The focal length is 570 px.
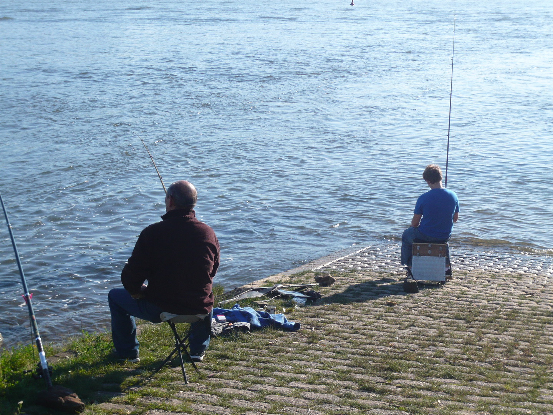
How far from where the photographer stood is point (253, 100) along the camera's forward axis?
2212 centimetres

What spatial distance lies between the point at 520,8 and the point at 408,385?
66.1 meters

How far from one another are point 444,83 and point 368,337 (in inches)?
913

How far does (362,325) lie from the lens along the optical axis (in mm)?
5809

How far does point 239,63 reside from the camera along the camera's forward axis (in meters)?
29.5

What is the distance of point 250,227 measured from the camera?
1095 cm

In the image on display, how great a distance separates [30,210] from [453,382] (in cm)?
953

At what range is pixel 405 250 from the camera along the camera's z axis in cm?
735

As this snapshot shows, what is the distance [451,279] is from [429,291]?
0.68 m

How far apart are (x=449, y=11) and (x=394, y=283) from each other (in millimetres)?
57319

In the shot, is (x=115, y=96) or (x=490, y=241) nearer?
(x=490, y=241)

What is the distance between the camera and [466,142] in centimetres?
1759

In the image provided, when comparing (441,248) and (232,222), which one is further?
(232,222)

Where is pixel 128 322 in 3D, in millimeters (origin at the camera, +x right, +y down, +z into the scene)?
(-1208, 944, 4625)

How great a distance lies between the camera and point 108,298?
4.54 meters

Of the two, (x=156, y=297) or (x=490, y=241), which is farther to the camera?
(x=490, y=241)

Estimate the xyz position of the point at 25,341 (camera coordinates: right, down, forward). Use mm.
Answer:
(-2962, 1575, 6672)

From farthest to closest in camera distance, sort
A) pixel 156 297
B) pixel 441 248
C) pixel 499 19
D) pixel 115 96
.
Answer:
pixel 499 19
pixel 115 96
pixel 441 248
pixel 156 297

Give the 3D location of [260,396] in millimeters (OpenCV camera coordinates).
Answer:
(-119, 1380, 4125)

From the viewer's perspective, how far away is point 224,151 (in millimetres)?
16094

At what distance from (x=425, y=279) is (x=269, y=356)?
116 inches

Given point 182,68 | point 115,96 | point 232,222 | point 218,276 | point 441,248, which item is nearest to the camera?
point 441,248

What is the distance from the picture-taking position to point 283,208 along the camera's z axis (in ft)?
39.5
